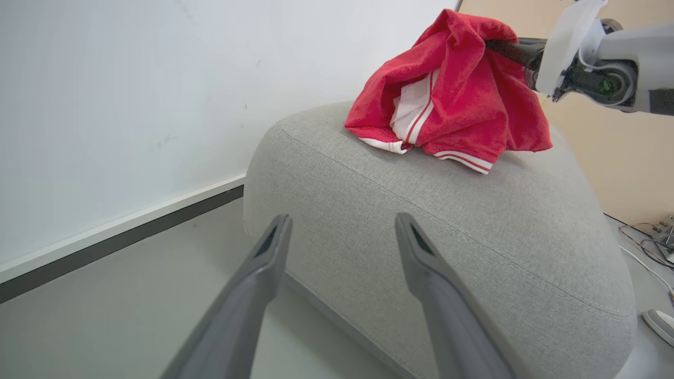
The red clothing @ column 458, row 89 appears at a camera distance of 31.0 centimeters.
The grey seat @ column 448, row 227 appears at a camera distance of 28.9 centimeters.
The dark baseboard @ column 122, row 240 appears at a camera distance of 50.2 centimeters.
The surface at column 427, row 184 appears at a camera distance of 31.7 centimeters.
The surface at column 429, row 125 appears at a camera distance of 32.0 centimeters.
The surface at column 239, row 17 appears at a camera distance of 47.9 centimeters.
